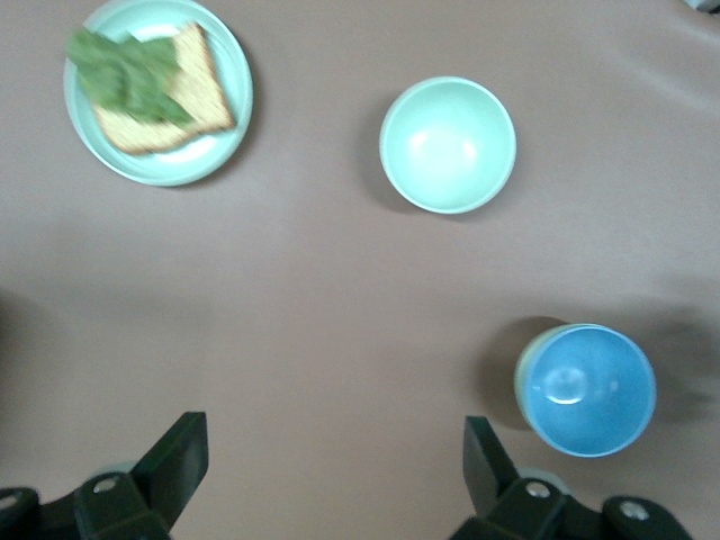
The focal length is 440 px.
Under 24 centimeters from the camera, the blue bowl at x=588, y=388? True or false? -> False
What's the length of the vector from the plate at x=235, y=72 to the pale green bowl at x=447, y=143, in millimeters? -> ~244 millimeters
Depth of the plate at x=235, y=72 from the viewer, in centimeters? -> 47.4 centimeters.
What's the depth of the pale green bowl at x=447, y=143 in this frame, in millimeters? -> The pale green bowl at x=447, y=143 sits about 476 millimeters away.
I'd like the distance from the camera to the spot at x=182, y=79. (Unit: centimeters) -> Roughly 46.4 centimeters.
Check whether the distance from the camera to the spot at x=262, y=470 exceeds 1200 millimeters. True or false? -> False
